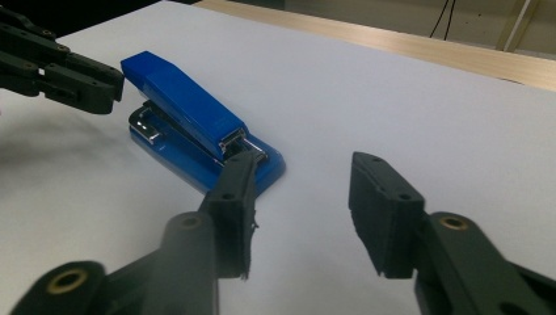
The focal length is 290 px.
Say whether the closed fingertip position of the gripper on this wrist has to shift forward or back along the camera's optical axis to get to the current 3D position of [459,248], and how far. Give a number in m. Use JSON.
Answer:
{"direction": "back", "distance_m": 0.054}

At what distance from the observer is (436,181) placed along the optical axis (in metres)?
0.166

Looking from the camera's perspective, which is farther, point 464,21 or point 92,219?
point 464,21

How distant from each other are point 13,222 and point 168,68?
5.42 inches

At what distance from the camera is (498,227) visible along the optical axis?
142mm

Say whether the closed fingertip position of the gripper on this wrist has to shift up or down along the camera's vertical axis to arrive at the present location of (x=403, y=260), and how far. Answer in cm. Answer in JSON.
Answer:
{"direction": "down", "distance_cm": 2.0}

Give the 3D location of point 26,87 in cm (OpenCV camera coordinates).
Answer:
(-15.5, -4.3, 17.5)

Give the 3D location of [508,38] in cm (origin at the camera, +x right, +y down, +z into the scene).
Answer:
(89.1, -45.6, 109.3)

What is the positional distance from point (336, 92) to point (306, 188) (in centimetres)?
10.8

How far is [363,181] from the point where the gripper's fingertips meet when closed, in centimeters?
3.4

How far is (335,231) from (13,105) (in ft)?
1.148

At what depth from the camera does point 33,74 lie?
175 millimetres

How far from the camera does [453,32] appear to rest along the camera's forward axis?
3.897 feet

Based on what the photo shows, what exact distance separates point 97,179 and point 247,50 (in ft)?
0.683

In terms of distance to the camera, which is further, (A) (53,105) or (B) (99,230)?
(A) (53,105)

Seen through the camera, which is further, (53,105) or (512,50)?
(512,50)

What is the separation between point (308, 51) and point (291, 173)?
0.177 m

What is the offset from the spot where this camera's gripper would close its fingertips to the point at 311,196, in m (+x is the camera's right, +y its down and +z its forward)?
(0.011, 0.017, 0.056)

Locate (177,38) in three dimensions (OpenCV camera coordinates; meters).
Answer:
(-0.133, -0.157, 0.377)

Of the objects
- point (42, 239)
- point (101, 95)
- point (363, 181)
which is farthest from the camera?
point (101, 95)

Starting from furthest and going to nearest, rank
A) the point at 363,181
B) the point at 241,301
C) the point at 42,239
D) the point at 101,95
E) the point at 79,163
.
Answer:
1. the point at 79,163
2. the point at 101,95
3. the point at 42,239
4. the point at 241,301
5. the point at 363,181

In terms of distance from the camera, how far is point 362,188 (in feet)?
0.271

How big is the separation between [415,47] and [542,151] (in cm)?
20.5

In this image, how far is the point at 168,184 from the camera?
0.618 ft

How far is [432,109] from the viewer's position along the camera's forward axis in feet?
0.700

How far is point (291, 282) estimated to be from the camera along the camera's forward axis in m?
0.134

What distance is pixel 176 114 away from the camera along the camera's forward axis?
6.90 inches
